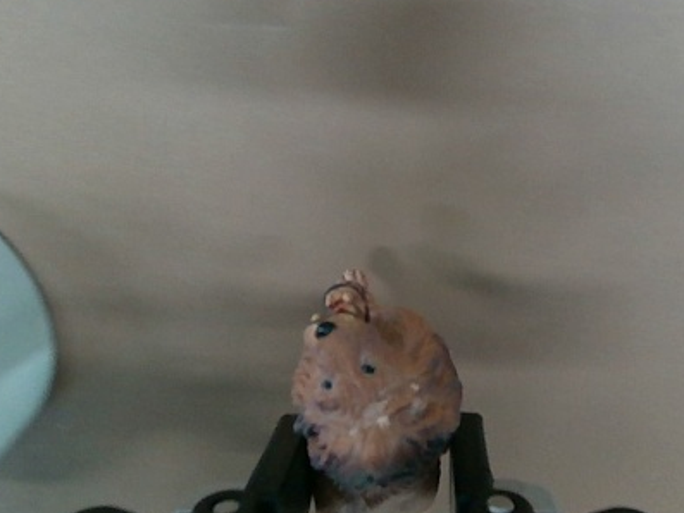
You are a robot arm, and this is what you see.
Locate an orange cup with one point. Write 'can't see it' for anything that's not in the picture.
can't see it
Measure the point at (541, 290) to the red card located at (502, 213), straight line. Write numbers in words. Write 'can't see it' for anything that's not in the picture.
can't see it
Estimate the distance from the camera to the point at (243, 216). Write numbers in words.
twenty-one centimetres
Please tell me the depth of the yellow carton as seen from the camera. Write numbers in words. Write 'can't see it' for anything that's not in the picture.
can't see it
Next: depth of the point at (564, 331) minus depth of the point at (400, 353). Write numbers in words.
eight centimetres
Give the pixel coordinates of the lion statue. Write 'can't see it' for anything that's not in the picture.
(376, 398)
